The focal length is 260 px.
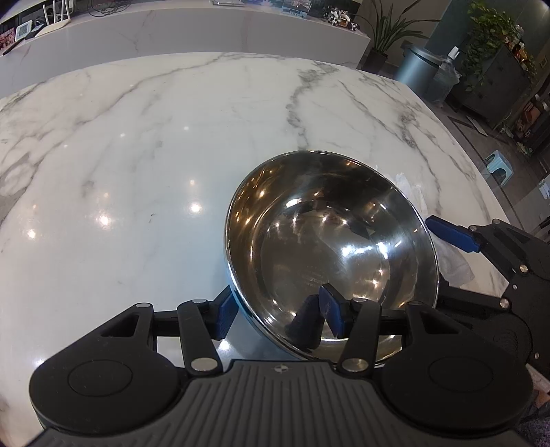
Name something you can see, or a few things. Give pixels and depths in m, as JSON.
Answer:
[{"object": "bowl", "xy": [329, 240], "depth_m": 0.190}, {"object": "table", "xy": [154, 137], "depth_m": 0.224}, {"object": "grey bin", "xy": [421, 69], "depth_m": 1.269}]

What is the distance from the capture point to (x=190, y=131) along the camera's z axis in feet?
0.785

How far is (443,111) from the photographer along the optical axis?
1.714m

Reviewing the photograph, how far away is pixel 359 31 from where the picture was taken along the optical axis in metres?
1.182

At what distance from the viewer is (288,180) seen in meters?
0.174

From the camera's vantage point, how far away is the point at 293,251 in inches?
7.19

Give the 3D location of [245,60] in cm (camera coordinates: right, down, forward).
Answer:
(-5.7, -27.9, 35.5)

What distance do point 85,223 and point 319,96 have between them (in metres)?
0.342

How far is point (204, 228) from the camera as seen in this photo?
0.191m

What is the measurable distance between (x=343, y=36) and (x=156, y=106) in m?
1.411

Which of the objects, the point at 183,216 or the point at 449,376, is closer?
the point at 449,376

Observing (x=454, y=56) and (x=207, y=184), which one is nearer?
(x=207, y=184)

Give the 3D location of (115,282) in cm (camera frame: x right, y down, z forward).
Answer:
(-11.5, 3.7, 15.1)

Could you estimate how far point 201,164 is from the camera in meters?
0.221

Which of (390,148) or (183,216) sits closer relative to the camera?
(183,216)

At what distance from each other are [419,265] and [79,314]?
0.787ft

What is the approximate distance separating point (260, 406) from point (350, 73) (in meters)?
0.550

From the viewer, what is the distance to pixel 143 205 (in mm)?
186
